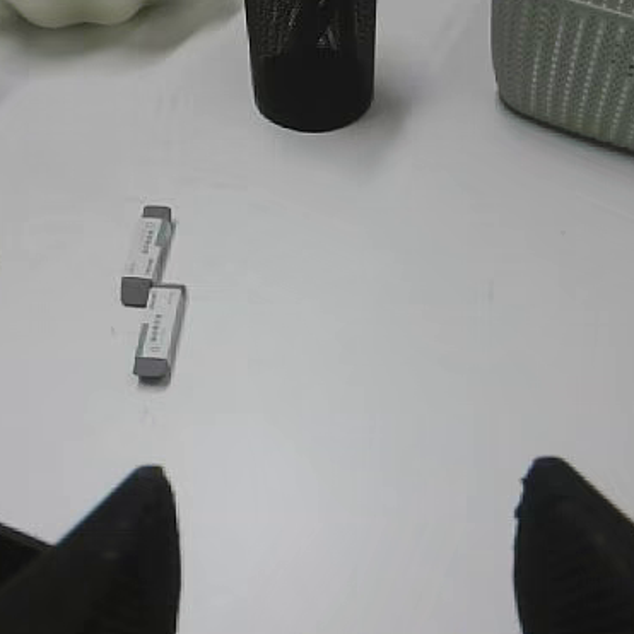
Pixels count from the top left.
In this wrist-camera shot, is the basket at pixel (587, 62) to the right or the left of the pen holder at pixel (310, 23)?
right
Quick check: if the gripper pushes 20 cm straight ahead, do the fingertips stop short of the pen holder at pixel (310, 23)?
yes
